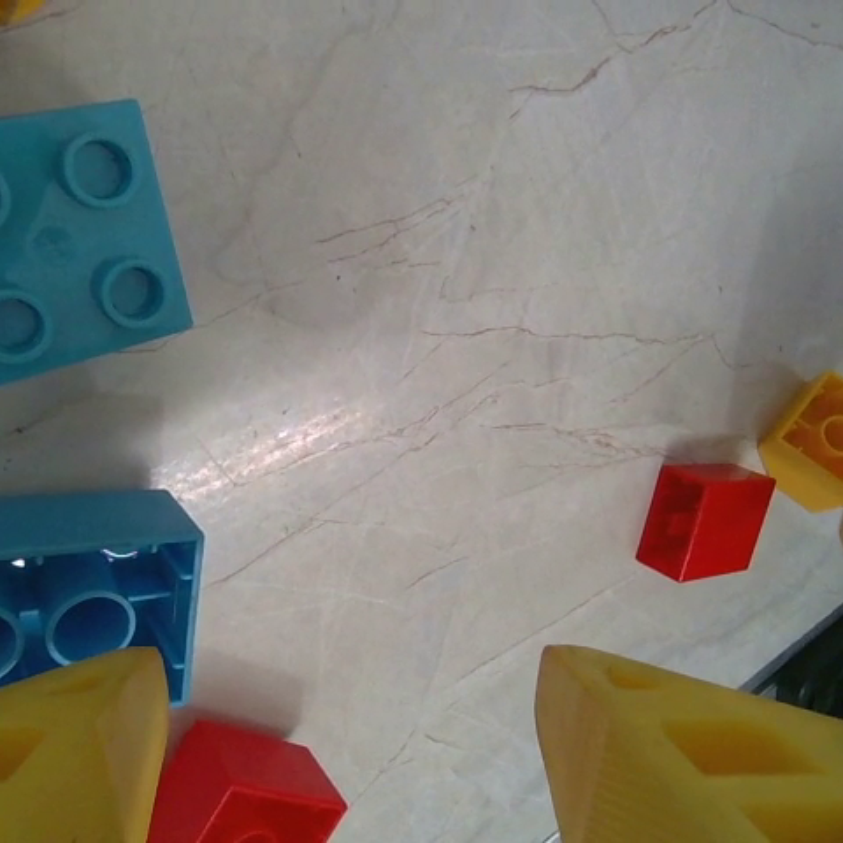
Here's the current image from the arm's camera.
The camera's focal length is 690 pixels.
(1) Relative to the gripper's fingertips, which is closer, the small red cube located at (x=703, y=520) or the one-stud yellow-orange brick located at (x=838, y=436)?
Solution: The small red cube
(2) Which one, the square sky-blue brick located at (x=30, y=237) or the glossy red brick located at (x=241, y=791), is farther from the gripper's fingertips?
Solution: The square sky-blue brick
